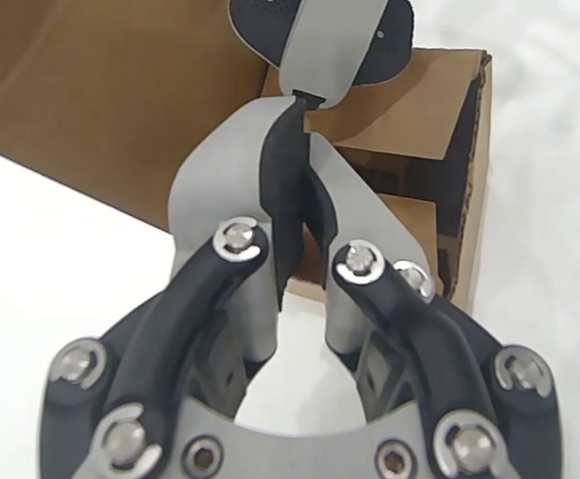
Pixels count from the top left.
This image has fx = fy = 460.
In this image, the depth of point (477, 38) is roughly 8.7 inches.
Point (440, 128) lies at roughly 5.6 inches from the camera.
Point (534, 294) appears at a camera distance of 7.3 inches.
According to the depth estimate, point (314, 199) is 4.3 inches from the camera.
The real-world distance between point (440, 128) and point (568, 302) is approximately 3.7 inches.
